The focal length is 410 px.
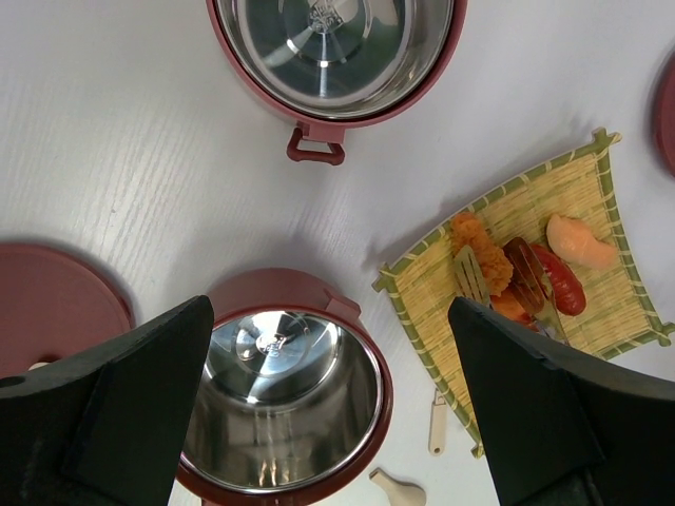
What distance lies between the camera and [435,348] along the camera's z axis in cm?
35.6

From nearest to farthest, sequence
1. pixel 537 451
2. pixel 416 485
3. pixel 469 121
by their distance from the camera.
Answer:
pixel 537 451 < pixel 469 121 < pixel 416 485

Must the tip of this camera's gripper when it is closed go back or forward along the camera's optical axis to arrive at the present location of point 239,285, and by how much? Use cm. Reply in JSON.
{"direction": "forward", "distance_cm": 12.2}

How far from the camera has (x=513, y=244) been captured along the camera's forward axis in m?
0.338

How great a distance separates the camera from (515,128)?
12.76 inches

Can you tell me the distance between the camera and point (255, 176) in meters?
0.297

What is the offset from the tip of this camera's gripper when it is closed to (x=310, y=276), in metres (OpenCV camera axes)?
(-0.018, -0.005, 0.145)

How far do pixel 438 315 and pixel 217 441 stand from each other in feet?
0.644

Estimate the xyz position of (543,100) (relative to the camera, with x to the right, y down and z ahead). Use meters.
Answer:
(0.162, -0.124, 0.322)

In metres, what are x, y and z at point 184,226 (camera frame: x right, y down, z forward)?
(-0.112, -0.022, 0.297)

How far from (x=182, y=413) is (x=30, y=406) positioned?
0.211 ft

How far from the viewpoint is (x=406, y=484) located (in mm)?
401

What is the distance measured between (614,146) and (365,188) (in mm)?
219

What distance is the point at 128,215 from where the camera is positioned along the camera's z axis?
288 millimetres

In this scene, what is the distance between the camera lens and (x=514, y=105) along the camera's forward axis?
319mm

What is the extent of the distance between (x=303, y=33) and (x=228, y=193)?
12.0 centimetres

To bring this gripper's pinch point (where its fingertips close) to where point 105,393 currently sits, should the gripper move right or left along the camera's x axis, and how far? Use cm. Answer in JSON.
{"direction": "left", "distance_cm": 4.5}

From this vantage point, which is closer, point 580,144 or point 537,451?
point 537,451

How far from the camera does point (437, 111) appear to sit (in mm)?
309

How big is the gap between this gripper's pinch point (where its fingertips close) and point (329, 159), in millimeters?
147

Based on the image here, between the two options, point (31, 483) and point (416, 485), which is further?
point (416, 485)

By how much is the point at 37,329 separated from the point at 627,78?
1.622ft

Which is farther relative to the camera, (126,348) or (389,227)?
(389,227)

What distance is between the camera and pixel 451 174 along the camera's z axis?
32.5cm

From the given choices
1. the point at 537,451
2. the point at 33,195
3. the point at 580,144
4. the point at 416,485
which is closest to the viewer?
the point at 537,451

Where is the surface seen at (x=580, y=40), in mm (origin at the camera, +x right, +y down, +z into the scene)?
(187, -168, 315)
